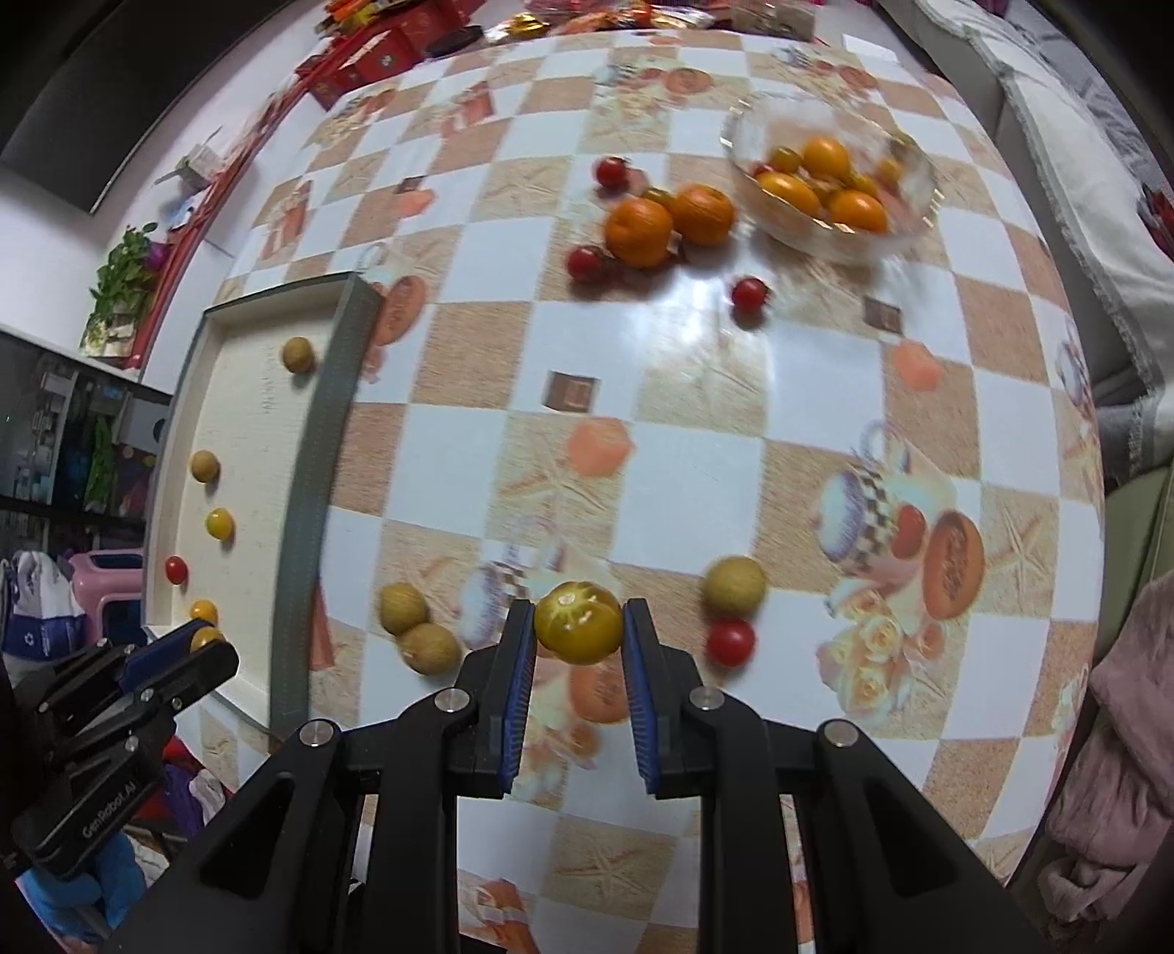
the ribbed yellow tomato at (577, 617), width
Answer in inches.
Looks like 0.8 in.
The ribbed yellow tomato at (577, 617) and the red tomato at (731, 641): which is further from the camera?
My answer is the red tomato.
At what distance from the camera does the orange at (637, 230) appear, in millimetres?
It's roughly 192 mm from the lens.
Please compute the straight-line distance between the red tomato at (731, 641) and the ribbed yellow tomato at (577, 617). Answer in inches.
My estimate is 3.7 in.
